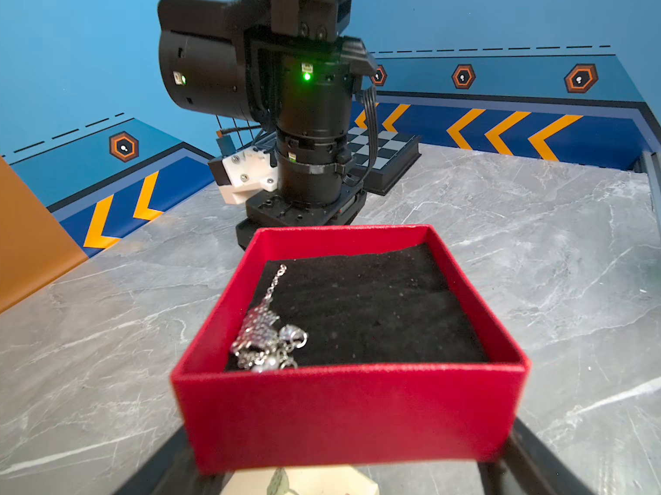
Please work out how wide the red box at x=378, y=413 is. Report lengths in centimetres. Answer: About 8.0 cm
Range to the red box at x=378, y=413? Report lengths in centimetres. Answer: About 6.5 cm
